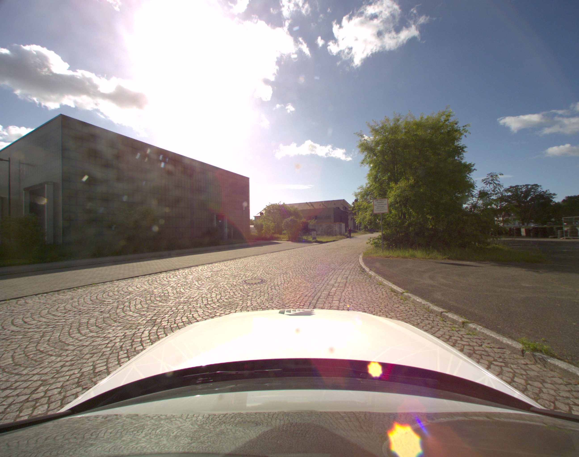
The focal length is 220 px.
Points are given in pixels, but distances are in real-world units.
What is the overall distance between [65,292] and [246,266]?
5213 millimetres

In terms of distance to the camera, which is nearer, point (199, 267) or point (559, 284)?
point (559, 284)

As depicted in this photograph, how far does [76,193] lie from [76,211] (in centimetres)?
142

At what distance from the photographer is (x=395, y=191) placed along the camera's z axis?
11754mm

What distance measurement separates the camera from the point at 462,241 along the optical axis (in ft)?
36.7

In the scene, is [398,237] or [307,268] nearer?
[307,268]

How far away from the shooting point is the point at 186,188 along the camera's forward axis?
2593 centimetres

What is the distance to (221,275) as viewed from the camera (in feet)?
23.9

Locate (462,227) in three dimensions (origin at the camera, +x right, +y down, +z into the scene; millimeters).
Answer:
(8415, -1, 10770)

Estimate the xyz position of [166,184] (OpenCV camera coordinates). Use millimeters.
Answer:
(-13914, -4636, 23766)

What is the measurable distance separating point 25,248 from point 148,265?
7915 millimetres

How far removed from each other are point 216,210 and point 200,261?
68.2 ft

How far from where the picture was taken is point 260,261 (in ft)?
33.7

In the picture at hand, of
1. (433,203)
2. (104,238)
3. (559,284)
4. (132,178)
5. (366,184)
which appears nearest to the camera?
(559,284)

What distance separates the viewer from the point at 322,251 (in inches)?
576

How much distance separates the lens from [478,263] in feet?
26.0

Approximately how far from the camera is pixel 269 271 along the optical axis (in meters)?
7.74

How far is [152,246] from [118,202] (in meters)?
8.10

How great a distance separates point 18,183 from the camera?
2067 cm

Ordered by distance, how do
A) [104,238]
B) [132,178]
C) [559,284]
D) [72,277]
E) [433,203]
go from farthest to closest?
[132,178] → [104,238] → [433,203] → [72,277] → [559,284]

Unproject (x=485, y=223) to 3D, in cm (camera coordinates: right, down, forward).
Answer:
(926, -19, 1044)

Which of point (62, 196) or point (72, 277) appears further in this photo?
point (62, 196)

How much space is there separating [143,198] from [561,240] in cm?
3760
